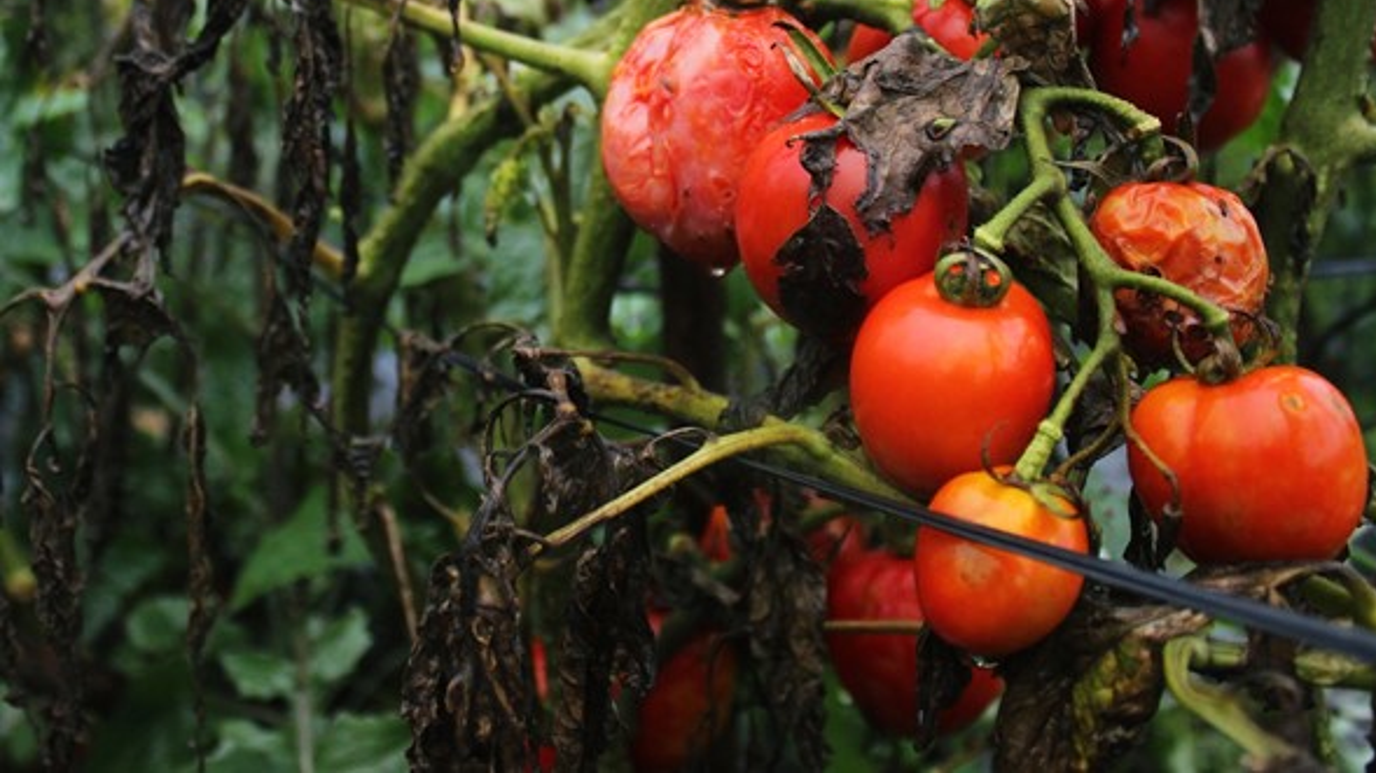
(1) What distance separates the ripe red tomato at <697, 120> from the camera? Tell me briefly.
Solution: Roughly 66.3 centimetres.
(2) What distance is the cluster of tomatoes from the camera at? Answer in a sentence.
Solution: I'd estimate 57.2 centimetres.
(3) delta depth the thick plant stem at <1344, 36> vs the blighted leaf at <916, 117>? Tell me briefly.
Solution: By about 10.6 centimetres.
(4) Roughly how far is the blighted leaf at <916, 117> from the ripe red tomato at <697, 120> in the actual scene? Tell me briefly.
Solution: ~8.7 centimetres
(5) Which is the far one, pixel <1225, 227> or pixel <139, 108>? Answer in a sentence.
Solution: It would be pixel <139, 108>.
